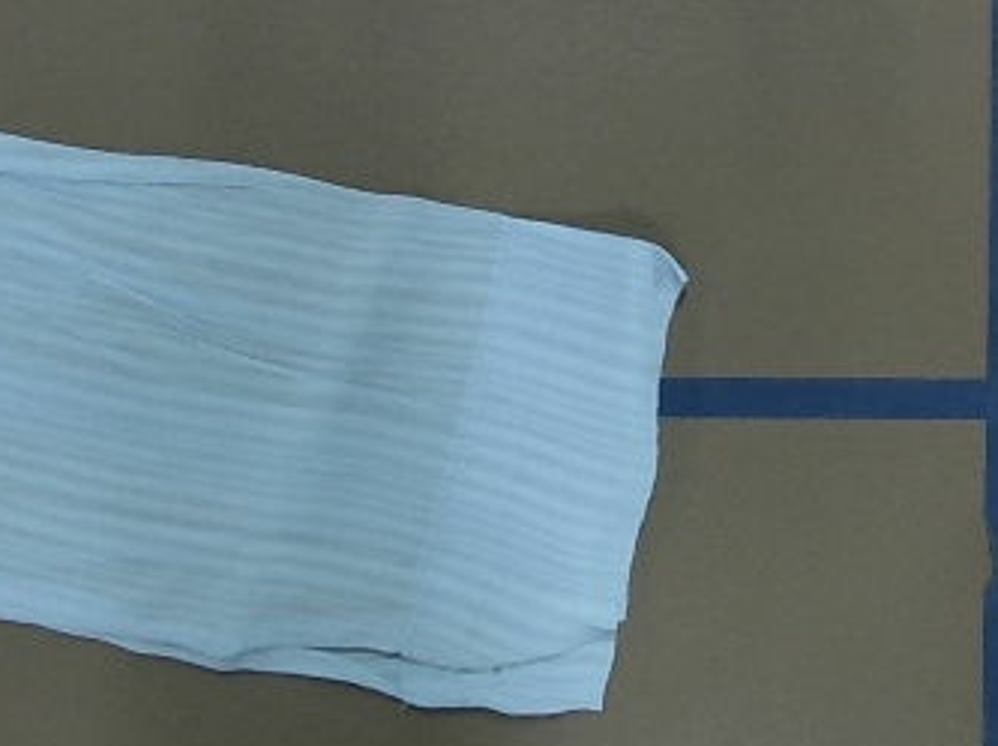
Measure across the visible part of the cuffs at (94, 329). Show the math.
Real size ≈ 11.8 cm
Opposite edges: (32, 622), (132, 156)
Apparent size = √((132 - 32)² + (622 - 156)²) = 477 px
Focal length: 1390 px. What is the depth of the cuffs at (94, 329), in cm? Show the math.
Distance = focal length × real size / apparent size = 1390 × 11.8 / 477 = 34.4 cm
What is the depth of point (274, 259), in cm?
34.2
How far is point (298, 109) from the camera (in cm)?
34.4
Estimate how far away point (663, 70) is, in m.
0.343
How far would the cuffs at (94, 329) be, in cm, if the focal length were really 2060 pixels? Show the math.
Distance = focal length × real size / apparent size = 2060 × 11.8 / 477 = 51.0 cm
